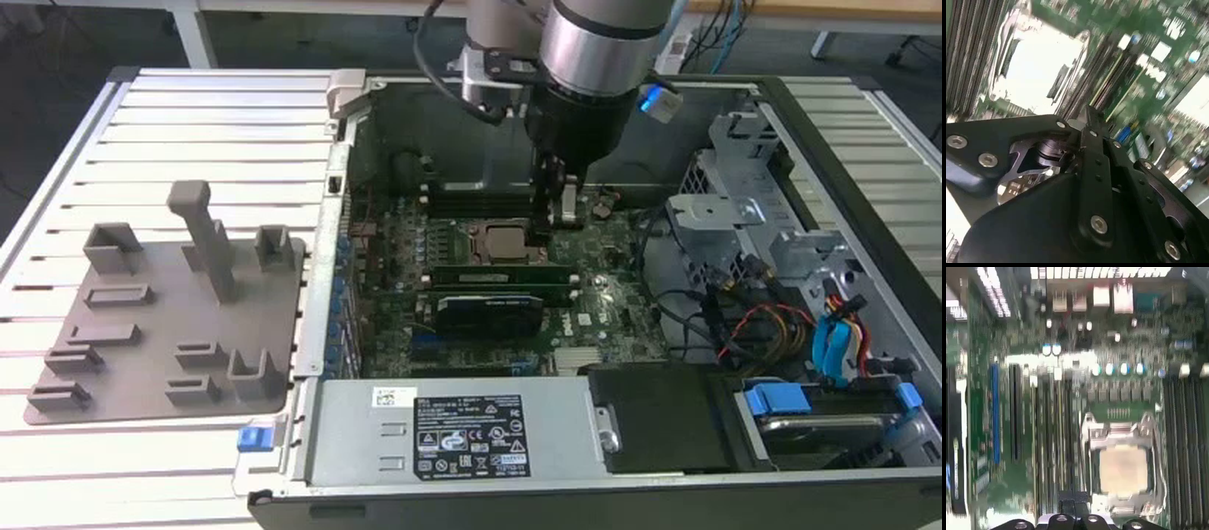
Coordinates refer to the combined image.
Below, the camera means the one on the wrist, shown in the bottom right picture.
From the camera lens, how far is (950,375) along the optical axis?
219 millimetres

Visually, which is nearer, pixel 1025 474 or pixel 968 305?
pixel 968 305

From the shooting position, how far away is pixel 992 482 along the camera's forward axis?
21.8cm

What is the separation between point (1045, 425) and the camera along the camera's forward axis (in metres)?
0.226

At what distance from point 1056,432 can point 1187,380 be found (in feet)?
0.429

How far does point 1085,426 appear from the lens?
23.1cm

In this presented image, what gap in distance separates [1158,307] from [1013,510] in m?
0.235

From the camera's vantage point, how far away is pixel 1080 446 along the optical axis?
228 millimetres

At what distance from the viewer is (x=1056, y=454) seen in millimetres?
225

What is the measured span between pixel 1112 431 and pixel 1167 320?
0.122m

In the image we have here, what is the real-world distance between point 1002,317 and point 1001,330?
13 millimetres

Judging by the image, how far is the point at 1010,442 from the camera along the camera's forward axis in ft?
0.733

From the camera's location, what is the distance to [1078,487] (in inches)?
8.81

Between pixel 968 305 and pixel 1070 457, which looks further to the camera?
pixel 1070 457

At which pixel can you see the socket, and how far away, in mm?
(1123, 467), 225 mm

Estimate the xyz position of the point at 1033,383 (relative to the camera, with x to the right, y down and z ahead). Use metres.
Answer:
(-0.038, -0.013, 0.212)

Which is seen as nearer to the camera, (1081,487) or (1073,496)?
(1073,496)

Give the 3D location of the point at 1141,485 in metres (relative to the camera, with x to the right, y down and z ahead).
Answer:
(0.057, 0.078, 0.226)
